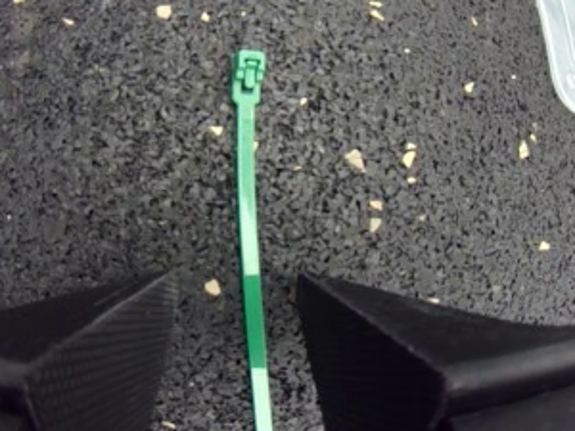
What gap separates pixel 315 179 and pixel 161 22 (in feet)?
0.21

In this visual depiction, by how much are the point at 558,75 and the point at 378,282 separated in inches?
4.35

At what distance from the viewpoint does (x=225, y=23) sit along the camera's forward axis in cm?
12.1

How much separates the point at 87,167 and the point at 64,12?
51 mm

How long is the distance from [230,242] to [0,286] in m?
0.07

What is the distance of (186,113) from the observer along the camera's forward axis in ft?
0.39

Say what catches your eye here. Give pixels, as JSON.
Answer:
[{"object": "straight green cable tie", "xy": [250, 207]}]

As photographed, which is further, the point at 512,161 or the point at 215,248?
the point at 512,161

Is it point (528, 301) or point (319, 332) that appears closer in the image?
point (319, 332)

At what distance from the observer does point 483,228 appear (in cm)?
13.6

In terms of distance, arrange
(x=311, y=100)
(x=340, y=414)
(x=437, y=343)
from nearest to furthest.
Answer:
(x=437, y=343) < (x=340, y=414) < (x=311, y=100)

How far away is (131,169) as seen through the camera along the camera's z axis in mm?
114

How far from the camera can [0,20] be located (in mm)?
106

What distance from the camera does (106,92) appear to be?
11.3 centimetres

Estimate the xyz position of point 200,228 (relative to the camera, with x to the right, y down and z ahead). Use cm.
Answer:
(-2.4, 0.4, 11.7)

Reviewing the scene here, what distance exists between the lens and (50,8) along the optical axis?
0.360 ft

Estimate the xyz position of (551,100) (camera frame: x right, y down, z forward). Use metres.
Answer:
(0.106, -0.042, 0.147)

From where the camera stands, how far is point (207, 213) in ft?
0.39
